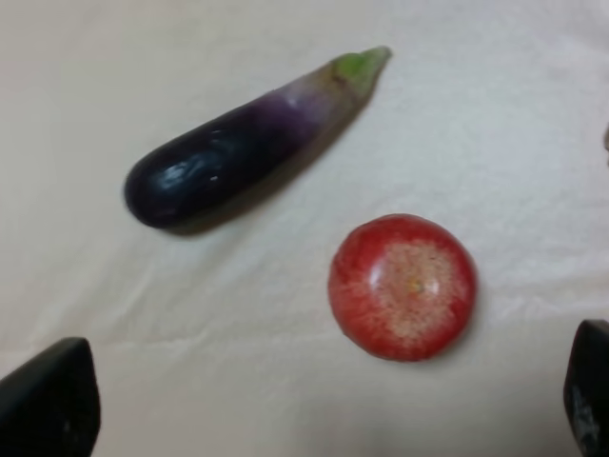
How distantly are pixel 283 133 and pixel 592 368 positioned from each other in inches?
7.39

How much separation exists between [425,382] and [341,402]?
0.156 feet

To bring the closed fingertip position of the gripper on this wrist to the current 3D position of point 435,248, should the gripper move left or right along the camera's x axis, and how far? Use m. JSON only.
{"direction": "right", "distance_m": 0.052}

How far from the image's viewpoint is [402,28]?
0.317 meters

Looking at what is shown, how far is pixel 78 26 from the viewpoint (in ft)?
0.998

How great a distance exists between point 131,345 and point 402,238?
6.11 inches

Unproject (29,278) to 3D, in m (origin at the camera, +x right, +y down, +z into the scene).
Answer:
(-0.144, 0.025, 0.302)

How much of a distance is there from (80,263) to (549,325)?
0.255 meters

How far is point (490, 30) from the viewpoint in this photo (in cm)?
32.1

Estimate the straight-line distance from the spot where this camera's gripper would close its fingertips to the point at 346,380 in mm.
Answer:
198

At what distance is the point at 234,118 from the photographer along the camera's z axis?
0.268 meters

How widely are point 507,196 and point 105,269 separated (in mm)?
221

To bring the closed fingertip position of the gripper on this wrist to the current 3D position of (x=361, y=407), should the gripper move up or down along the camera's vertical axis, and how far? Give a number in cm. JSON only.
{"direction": "down", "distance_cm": 6.6}

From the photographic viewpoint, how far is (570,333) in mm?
323

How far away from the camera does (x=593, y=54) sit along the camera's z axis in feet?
1.068

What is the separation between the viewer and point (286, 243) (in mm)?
312

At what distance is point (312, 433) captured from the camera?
31.3 cm

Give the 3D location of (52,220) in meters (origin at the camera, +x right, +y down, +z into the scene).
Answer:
(-0.133, -0.006, 0.303)

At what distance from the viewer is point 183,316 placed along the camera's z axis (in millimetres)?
308

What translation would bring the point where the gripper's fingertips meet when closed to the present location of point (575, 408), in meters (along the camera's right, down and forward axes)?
(0.054, 0.008, 0.001)

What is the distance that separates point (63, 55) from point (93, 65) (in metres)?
0.016

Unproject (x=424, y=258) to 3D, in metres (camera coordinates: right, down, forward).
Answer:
(0.050, 0.012, 0.250)
